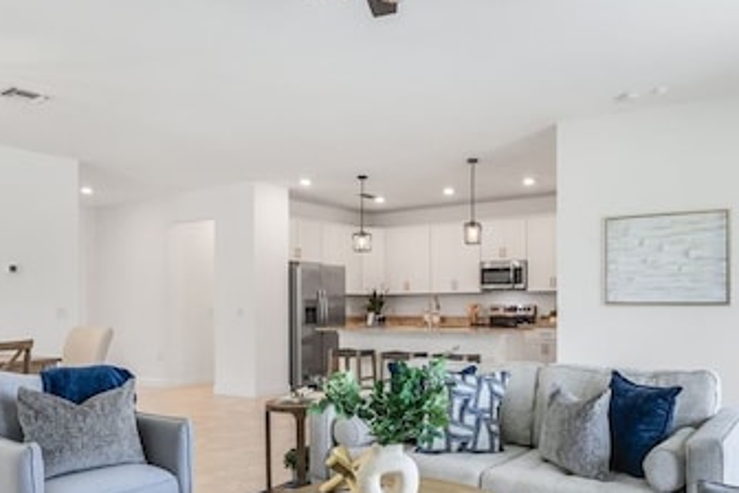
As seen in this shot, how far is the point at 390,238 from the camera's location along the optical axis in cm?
982

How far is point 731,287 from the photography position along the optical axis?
4416mm

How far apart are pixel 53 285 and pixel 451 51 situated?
503 centimetres

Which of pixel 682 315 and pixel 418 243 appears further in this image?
pixel 418 243

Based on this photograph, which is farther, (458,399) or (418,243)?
(418,243)

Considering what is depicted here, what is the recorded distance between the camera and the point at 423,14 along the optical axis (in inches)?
138

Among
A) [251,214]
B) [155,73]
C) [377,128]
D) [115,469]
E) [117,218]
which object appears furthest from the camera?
[117,218]

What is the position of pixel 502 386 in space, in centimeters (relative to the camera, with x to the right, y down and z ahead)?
(72, 75, 326)

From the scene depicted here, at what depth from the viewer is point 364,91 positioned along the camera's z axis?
475cm

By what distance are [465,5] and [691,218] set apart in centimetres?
255

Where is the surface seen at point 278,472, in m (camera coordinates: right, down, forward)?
(-0.61, 1.55, 4.28)

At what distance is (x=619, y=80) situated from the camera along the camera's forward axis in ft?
14.0

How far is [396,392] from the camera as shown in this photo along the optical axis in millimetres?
2084

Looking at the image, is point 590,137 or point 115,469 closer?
point 115,469

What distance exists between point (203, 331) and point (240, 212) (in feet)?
8.12

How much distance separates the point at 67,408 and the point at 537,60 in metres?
3.23

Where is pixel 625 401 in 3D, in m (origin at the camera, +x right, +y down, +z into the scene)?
(1.19, 0.72, 2.73)

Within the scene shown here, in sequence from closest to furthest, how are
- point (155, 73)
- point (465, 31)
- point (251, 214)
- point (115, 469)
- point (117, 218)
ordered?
1. point (115, 469)
2. point (465, 31)
3. point (155, 73)
4. point (251, 214)
5. point (117, 218)

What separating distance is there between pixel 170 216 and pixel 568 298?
5.93m

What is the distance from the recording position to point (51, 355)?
6.92 m

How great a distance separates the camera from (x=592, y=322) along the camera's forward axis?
5.05m

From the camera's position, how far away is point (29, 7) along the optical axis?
12.0 feet

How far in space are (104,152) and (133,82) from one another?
7.62ft
